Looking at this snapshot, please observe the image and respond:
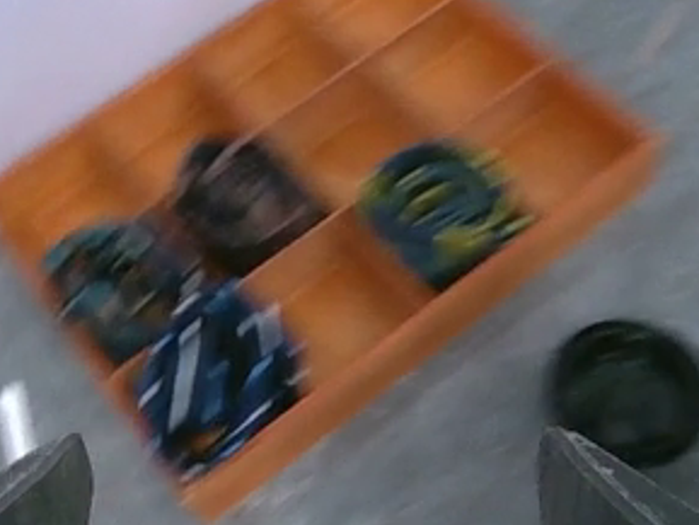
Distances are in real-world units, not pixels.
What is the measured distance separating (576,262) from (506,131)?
101 millimetres

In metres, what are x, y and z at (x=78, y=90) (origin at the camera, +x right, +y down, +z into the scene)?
(-0.178, -0.112, 0.628)

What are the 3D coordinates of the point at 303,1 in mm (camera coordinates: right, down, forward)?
(-33, -181, 678)

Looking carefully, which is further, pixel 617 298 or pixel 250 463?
pixel 617 298

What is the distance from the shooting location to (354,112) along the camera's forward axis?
64.5 centimetres

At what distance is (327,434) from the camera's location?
54.7cm

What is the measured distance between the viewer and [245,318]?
515 mm

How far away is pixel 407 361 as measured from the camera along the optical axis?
552 millimetres

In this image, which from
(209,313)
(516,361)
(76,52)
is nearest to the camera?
(209,313)

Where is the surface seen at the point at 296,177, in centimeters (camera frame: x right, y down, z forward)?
(-3.2, -5.0, 57.5)

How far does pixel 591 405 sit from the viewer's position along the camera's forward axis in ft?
1.762

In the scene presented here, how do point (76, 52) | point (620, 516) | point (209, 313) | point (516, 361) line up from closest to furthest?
point (620, 516) → point (209, 313) → point (516, 361) → point (76, 52)

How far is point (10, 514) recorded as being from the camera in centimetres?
10.9

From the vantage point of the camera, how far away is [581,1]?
0.698 meters

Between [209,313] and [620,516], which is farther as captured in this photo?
[209,313]

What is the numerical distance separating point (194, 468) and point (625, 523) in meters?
0.409

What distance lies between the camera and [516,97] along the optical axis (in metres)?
0.611

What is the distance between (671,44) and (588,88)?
0.111 meters

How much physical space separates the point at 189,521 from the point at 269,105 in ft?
0.948

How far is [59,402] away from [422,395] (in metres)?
0.223

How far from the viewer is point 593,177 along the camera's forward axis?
613 millimetres

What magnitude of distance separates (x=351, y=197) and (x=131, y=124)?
6.17 inches
